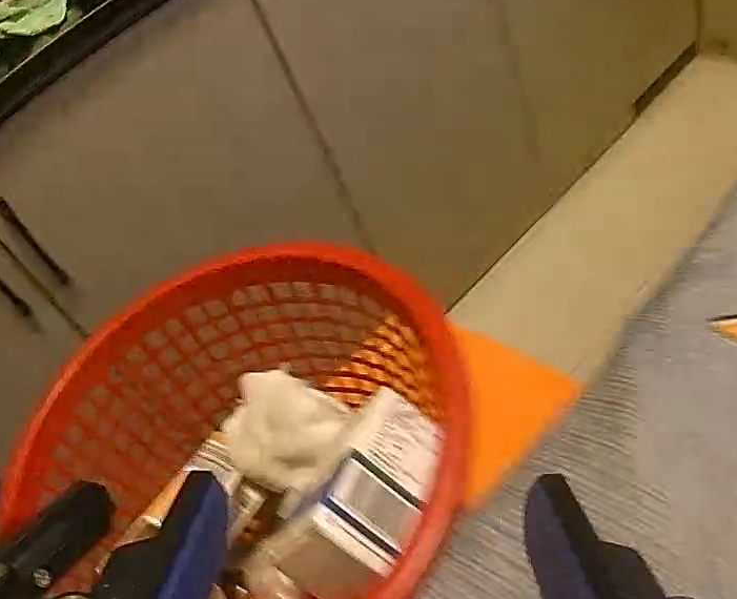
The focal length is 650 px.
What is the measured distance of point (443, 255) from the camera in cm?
110.4

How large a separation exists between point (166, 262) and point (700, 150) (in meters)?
1.132

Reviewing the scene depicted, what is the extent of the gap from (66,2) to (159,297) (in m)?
0.552

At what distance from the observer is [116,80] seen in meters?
0.620

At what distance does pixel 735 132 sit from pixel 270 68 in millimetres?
1086

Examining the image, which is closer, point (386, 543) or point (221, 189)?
point (386, 543)

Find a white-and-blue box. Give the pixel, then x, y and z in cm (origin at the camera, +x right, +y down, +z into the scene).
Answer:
(365,507), at (-0.1, 6.8, 20.3)

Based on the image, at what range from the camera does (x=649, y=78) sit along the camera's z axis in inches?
52.80

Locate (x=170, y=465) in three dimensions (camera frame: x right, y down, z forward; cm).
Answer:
(-10.7, 8.9, 32.9)

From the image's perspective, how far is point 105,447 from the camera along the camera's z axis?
0.297m

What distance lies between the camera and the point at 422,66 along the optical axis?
35.14 inches

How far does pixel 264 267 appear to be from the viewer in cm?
29.3

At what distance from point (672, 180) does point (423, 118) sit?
2.069 feet

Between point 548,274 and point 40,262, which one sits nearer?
point 40,262

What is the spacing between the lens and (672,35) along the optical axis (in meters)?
1.336

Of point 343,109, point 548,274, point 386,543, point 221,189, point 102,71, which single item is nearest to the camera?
point 386,543

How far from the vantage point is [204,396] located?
333mm

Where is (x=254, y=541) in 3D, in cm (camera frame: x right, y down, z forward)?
(-5.4, 11.4, 28.7)

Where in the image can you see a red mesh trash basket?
(70, 401)
